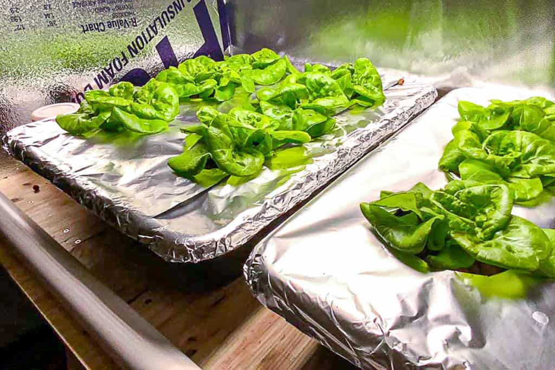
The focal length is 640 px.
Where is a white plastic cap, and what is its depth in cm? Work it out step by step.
Position in the image: (53, 110)
Opposite edges: (31, 115), (78, 105)
Size in pixels = √((78 − 31)² + (115 − 105)²) = 48 px
Real size ≈ 7.3 cm
Distance from the camera = focal length × real size ÷ size in pixels = 640 × 7.3 ÷ 48 = 97.3 cm
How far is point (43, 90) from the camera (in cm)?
97.6
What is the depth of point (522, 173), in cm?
70.5
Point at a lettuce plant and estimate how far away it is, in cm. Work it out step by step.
Position in the image: (123, 110)
Opposite edges: (56, 121), (178, 101)
Size in pixels = √((178 − 56)² + (121 − 101)²) = 124 px
Real size ≈ 16.6 cm
Distance from the camera = focal length × real size ÷ size in pixels = 640 × 16.6 ÷ 124 = 85.7 cm
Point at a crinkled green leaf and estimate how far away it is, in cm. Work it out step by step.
Position in the image: (399, 228)
Opposite edges: (362, 213), (426, 240)
Size in pixels = √((426 − 362)² + (240 − 213)²) = 69 px
Real size ≈ 6.8 cm
Distance from the camera = focal length × real size ÷ size in pixels = 640 × 6.8 ÷ 69 = 63.1 cm
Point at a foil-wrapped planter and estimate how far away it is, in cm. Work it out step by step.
Position in the image: (185, 202)
Opposite edges: (19, 159), (432, 102)
Size in pixels = √((432 − 19)² + (159 − 102)²) = 417 px
Real size ≈ 49.1 cm
Distance from the camera = focal length × real size ÷ size in pixels = 640 × 49.1 ÷ 417 = 75.4 cm
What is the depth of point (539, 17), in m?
0.88
